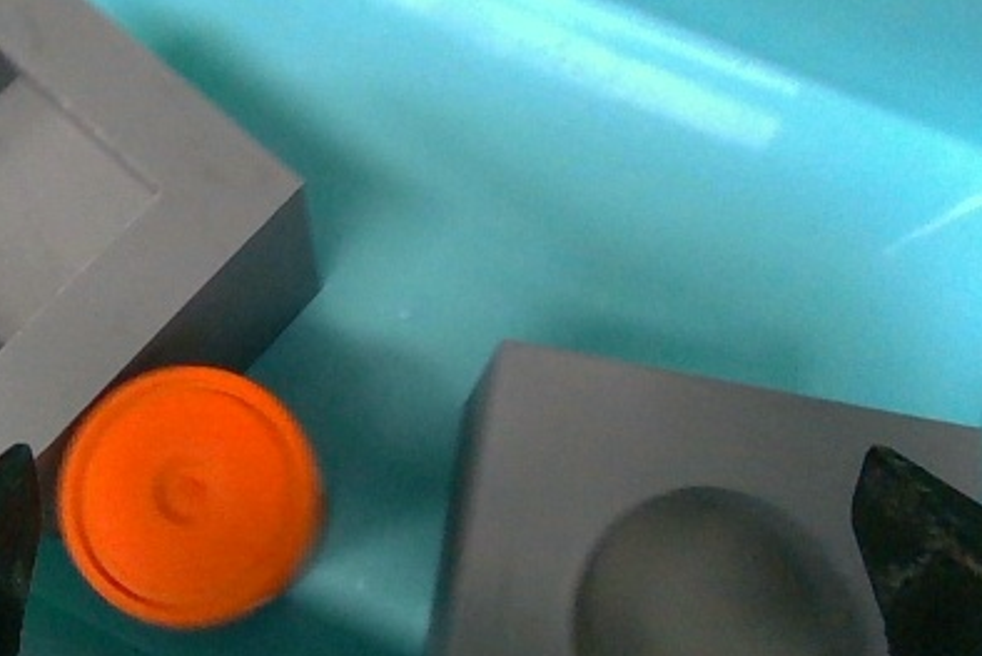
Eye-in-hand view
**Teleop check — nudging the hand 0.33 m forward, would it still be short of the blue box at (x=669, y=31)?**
no

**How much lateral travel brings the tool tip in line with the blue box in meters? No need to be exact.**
right: 0.09 m

